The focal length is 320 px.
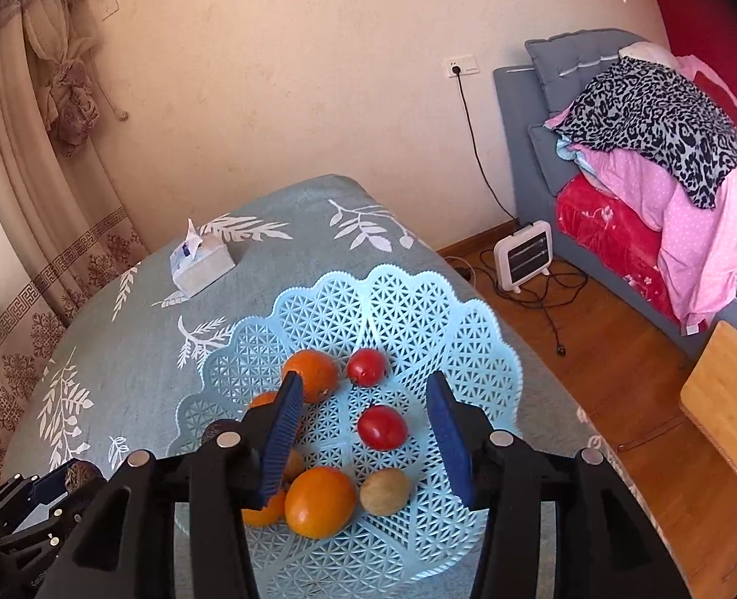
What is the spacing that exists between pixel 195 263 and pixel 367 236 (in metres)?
0.251

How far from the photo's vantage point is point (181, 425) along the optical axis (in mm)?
177

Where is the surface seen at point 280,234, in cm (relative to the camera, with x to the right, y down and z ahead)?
(-14.0, -10.3, 48.2)

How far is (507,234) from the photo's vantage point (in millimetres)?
1549

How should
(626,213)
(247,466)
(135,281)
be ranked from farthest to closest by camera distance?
(626,213), (135,281), (247,466)

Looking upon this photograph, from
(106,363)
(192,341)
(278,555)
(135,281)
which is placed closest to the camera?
(278,555)

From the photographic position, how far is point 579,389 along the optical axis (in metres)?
0.838

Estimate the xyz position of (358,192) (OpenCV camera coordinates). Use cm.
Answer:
(-1.7, -19.0, 54.0)

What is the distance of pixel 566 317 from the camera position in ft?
3.498

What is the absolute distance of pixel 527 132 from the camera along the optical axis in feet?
3.751

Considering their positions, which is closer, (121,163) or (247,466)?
(247,466)

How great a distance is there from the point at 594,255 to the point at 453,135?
0.799m

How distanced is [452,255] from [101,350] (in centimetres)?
149.2

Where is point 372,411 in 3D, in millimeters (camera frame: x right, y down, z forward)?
(2, 62, 168)

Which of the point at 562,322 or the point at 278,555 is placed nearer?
the point at 278,555

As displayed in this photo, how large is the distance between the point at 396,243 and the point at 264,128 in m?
0.995

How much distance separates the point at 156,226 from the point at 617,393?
183.2 cm

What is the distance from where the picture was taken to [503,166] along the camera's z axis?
1.371 meters

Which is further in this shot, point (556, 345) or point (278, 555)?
point (556, 345)

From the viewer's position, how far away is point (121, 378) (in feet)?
1.061

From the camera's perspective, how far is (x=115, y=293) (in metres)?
0.533

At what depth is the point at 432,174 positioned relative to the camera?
1.314 metres

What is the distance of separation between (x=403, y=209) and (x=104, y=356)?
4.088 ft
